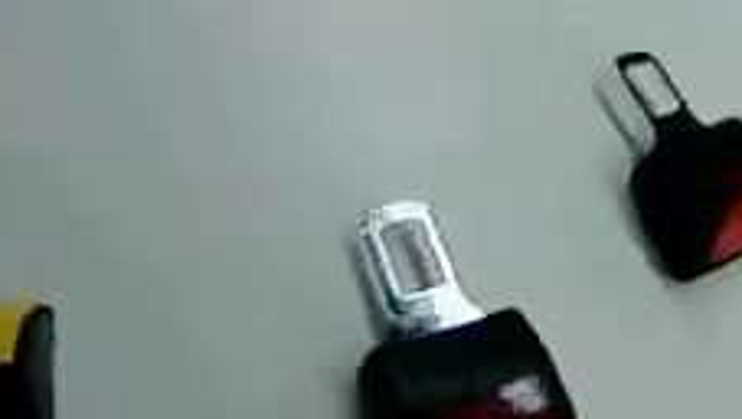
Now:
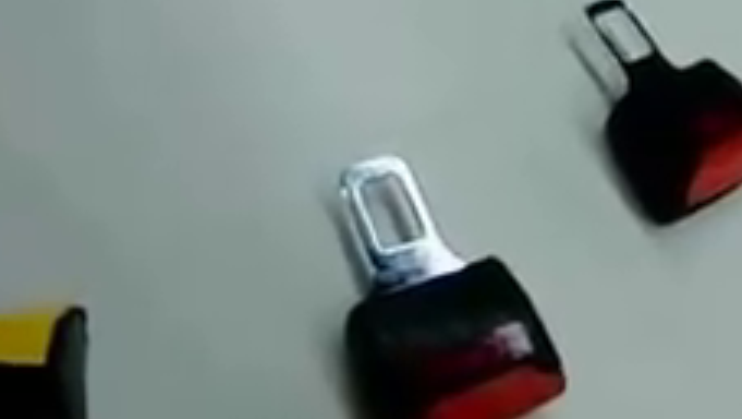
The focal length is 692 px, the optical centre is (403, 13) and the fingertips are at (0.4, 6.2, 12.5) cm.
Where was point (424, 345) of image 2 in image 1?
[439, 394]
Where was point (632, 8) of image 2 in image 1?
[661, 62]
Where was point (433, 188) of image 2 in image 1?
[454, 235]
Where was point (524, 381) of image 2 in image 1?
out of view
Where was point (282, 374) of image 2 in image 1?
[292, 415]
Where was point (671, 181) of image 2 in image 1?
[694, 238]
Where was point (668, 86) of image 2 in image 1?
[694, 142]
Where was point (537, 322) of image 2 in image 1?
[554, 374]
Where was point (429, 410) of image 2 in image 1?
out of view
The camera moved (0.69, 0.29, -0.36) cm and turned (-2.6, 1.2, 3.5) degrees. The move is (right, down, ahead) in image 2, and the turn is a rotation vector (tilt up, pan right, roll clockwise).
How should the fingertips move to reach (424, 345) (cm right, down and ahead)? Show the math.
Match in image 1: (439, 394)
Lens distortion: too large to triangulate
Depth ≈ 16.5 cm
Right of the camera ≈ 0.5 cm
Down from the camera ≈ 8.6 cm
Offset = (right, down, depth) - fingertips = (0.5, 8.6, 16.5) - (0.4, 6.2, 12.5) = (0.1, 2.4, 4.0) cm
Between the fingers? no
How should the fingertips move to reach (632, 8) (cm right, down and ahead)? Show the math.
Match in image 1: (661, 62)
Lens distortion: too large to triangulate
Depth ≈ 28.1 cm
Right of the camera ≈ 9.7 cm
Down from the camera ≈ -0.2 cm
Offset = (right, down, depth) - fingertips = (9.7, -0.2, 28.1) - (0.4, 6.2, 12.5) = (9.3, -6.4, 15.6) cm
Between the fingers? no
